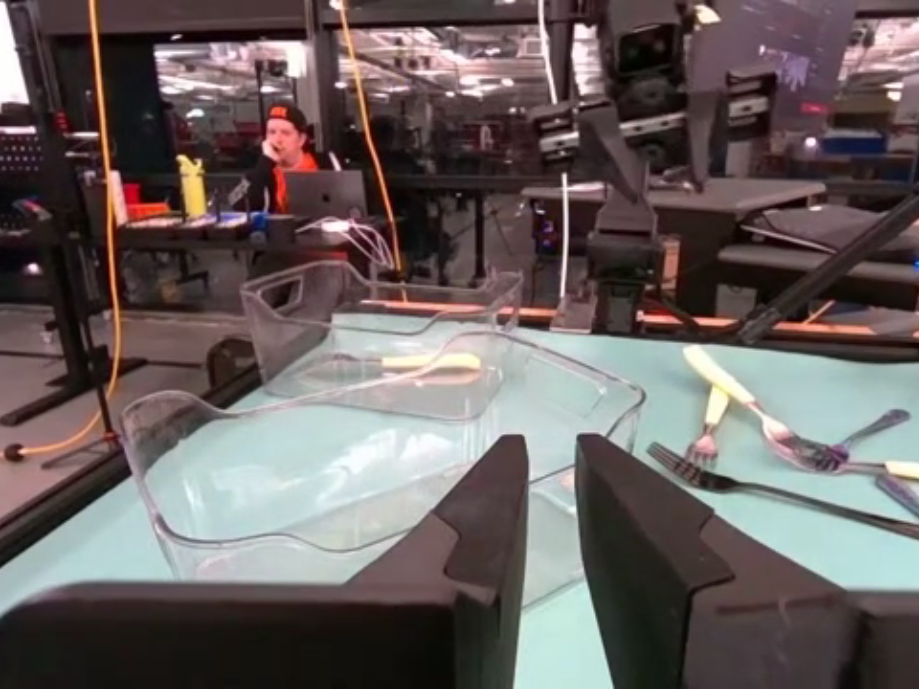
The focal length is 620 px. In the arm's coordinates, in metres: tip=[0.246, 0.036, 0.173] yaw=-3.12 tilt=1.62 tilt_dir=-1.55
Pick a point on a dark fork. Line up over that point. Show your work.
Dark fork: at (703, 479)
Where the gripper would land: below the image
Gap right in the image ≈ 0.154 m
Gap up in the image ≈ 0.313 m
Image right, in the arm's axes = (cos(yaw), sin(yaw)) = (cos(-3.12), sin(-3.12)) = (-1.000, -0.022)
Image up, in the arm's axes = (-sin(yaw), cos(yaw)) = (0.022, -1.000)
Move = gap right · image right + gap up · image up = 0.154 · (-1.000, -0.022) + 0.313 · (0.022, -1.000) = (-0.147, -0.316) m
New position = tip + move = (0.246, 0.036) + (-0.147, -0.316) = (0.099, -0.280) m
Length of the move = √((-0.147)² + (-0.316)²) = 0.349 m
Lined up already (within 0.02 m)? 0.349 ≥ 0.02, so no
